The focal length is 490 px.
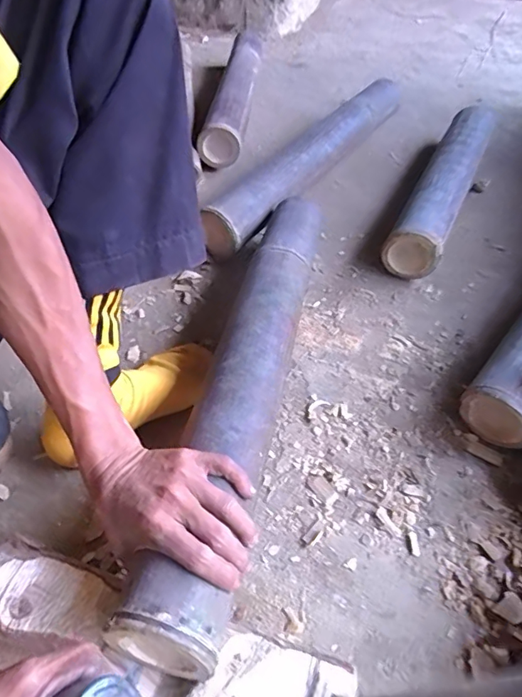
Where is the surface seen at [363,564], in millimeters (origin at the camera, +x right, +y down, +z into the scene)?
(97, 203, 458)

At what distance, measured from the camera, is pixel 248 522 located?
374 mm

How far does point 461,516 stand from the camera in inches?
19.05

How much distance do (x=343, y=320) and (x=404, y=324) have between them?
81 millimetres

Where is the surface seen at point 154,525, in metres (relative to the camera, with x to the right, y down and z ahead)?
(-0.076, 0.125, 0.344)

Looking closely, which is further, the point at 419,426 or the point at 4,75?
the point at 419,426

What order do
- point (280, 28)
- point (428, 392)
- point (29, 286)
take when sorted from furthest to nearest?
1. point (280, 28)
2. point (428, 392)
3. point (29, 286)

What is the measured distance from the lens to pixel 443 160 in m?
0.767

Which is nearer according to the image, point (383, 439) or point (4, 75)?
point (4, 75)

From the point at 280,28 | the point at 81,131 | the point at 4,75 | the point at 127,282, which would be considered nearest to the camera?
the point at 4,75

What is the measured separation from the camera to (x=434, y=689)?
0.392m

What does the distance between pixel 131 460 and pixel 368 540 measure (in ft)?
0.797

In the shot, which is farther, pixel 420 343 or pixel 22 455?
pixel 420 343

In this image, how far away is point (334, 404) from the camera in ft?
1.873

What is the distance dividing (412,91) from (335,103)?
186 mm

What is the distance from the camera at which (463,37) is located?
1.340 m

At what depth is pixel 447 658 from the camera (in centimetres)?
40.6

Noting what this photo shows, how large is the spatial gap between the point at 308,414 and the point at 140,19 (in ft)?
1.335

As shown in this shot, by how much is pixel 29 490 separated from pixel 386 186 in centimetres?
76.4

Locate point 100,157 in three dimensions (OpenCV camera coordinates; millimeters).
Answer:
(-129, -153, 387)

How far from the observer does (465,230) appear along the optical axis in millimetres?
762

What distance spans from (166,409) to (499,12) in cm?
161.8

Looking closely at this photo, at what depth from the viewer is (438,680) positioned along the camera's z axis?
0.396m
